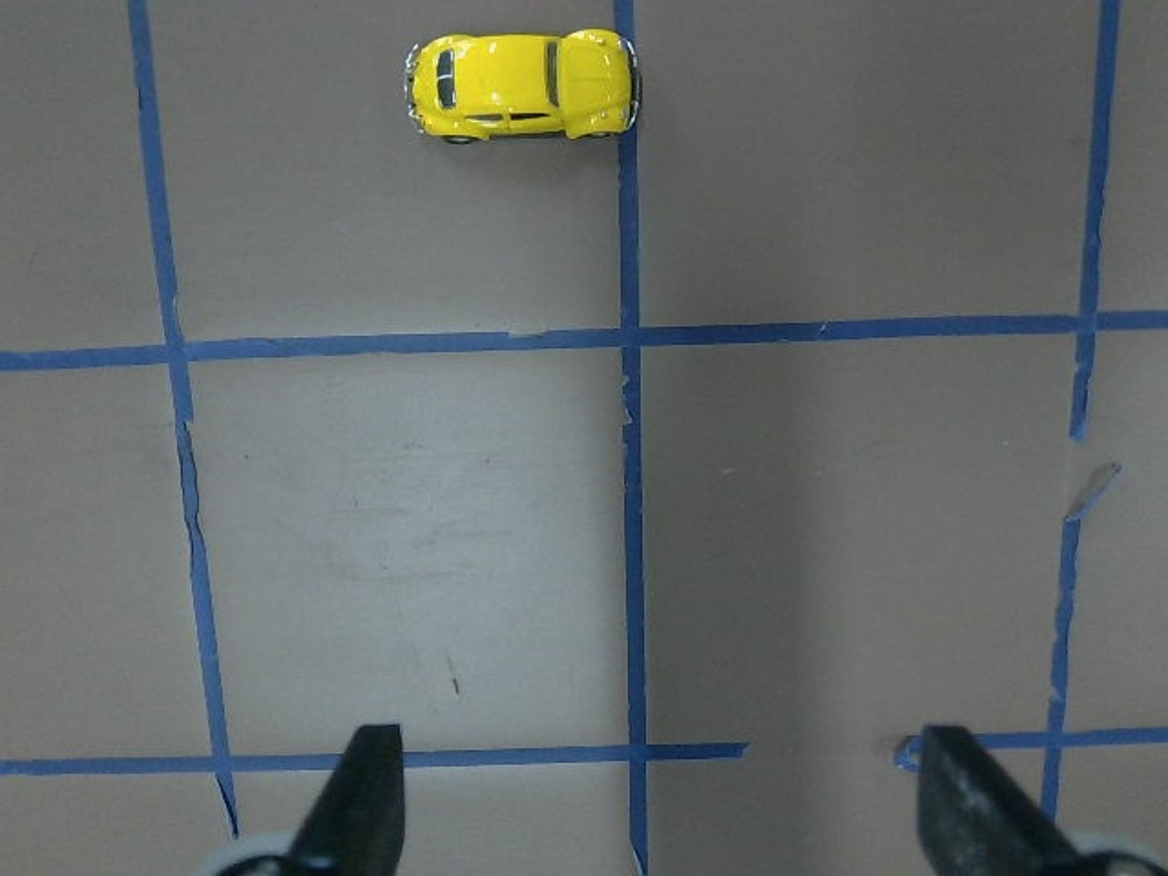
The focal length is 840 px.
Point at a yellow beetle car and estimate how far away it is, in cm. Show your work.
Position in the image: (477, 90)
Endpoints: (405, 91), (639, 82)
Size in pixels = √((639 − 405)² + (91 − 82)²) = 234 px
True size ≈ 11.2 cm
Depth = focal length × true size / size in pixels = 840 × 11.2 / 234 = 40.2 cm
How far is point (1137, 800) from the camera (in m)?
0.489
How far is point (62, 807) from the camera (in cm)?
48.6
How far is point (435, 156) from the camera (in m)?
0.428
